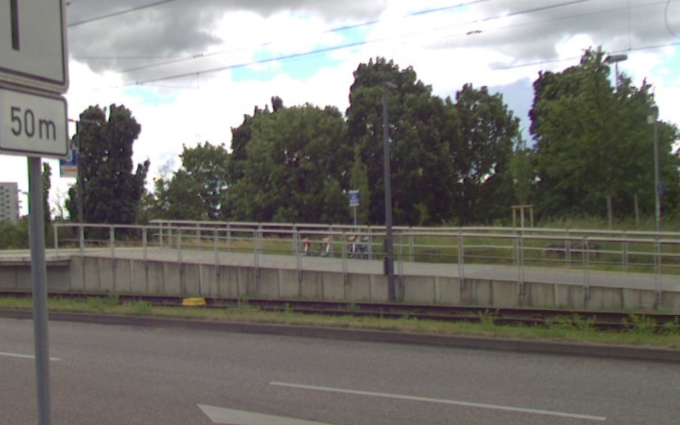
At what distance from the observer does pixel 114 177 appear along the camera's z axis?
55.6m

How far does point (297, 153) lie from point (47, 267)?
25.9 meters

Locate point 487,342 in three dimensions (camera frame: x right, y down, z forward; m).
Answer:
(1.76, 1.56, 10.59)

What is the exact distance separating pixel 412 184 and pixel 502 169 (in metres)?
6.75

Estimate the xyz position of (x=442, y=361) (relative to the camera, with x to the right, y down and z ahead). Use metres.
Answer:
(1.13, 1.66, 9.72)

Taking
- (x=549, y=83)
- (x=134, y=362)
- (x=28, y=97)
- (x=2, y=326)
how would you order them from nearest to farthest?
(x=28, y=97) < (x=134, y=362) < (x=2, y=326) < (x=549, y=83)

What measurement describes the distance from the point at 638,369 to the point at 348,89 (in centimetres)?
3884

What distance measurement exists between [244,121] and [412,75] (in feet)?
34.9

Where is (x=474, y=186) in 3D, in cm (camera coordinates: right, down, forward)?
(726, -140, 4807)

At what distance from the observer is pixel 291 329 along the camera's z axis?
11.8 meters

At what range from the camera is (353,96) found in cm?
4459

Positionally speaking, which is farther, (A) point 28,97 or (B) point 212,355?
(B) point 212,355

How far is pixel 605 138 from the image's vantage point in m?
33.0

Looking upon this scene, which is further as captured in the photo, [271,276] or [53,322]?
[271,276]

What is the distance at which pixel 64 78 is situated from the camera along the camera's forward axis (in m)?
4.08

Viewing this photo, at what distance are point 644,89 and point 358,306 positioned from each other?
65.1 feet

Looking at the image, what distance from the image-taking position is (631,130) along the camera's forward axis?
33.1m

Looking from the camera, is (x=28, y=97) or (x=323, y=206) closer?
(x=28, y=97)

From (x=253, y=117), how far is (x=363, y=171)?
9261mm

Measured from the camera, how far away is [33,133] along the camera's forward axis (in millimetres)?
3938

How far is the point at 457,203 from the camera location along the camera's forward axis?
48727 mm

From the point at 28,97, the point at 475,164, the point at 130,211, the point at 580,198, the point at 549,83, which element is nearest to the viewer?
the point at 28,97

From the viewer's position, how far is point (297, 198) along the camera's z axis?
141 ft
